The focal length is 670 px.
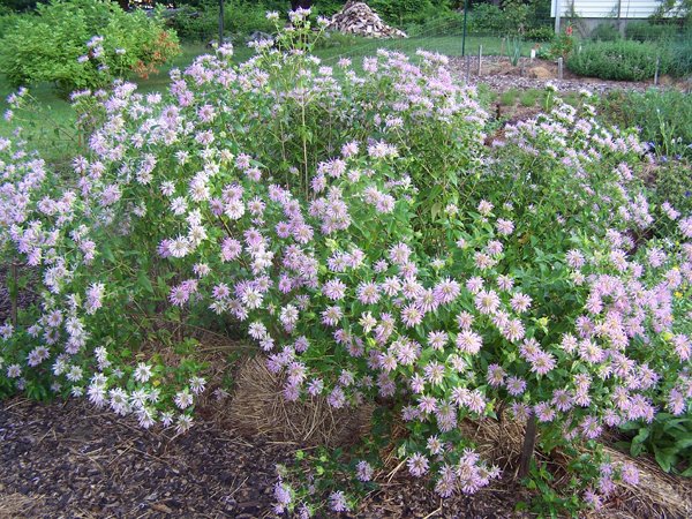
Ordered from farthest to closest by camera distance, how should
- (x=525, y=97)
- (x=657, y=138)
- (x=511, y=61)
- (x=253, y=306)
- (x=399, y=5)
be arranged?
1. (x=399, y=5)
2. (x=511, y=61)
3. (x=525, y=97)
4. (x=657, y=138)
5. (x=253, y=306)

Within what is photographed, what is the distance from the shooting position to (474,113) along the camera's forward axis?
3.01 meters

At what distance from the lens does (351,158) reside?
229cm

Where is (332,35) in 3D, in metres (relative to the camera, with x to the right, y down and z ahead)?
(-0.32, -5.33, 15.93)

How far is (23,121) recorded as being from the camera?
132 inches

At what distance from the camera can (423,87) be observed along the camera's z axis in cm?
292

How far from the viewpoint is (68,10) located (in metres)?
9.33

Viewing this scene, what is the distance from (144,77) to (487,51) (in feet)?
22.7

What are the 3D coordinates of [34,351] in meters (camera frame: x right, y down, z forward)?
(-1.27, 0.37, 2.72)

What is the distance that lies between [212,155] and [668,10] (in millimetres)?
17721

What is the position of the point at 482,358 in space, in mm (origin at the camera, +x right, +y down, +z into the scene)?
(409, 295, 2006)

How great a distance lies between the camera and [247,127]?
2.92 m

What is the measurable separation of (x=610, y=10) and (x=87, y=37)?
1423 centimetres

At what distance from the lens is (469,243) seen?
2.14 meters

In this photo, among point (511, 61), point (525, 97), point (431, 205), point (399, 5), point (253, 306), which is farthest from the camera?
point (399, 5)

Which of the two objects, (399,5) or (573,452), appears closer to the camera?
(573,452)

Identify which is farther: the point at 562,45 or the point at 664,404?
the point at 562,45

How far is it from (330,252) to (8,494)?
56.3 inches

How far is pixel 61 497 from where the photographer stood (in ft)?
7.58

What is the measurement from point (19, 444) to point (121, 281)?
798 mm

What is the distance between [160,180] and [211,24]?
1821 centimetres

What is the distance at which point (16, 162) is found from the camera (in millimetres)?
3219
